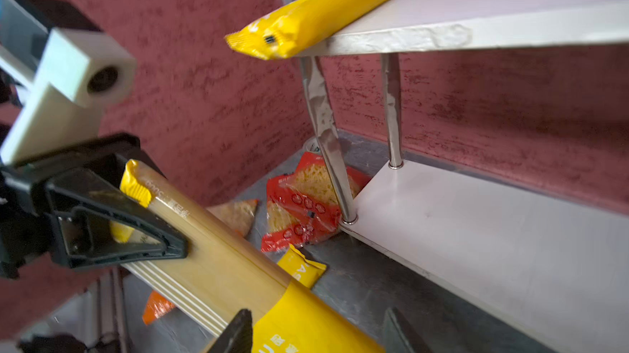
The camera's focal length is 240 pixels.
> Are my fingertips within 14 inches of the yellow pack at (283, 33)? (Y/N)
Y
